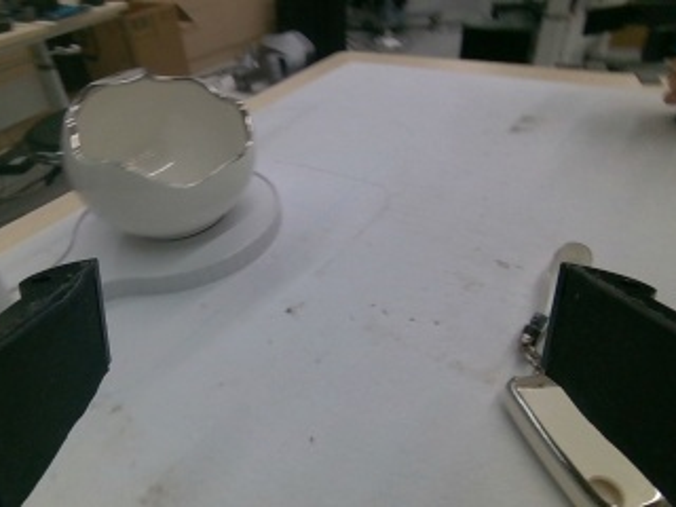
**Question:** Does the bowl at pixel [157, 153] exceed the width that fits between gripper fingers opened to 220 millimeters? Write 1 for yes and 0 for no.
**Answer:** 0

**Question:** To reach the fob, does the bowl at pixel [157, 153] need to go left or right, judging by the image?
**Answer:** Right.

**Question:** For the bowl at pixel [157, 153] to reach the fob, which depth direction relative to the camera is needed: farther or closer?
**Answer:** Closer.

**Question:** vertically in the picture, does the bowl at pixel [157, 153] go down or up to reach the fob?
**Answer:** Down.

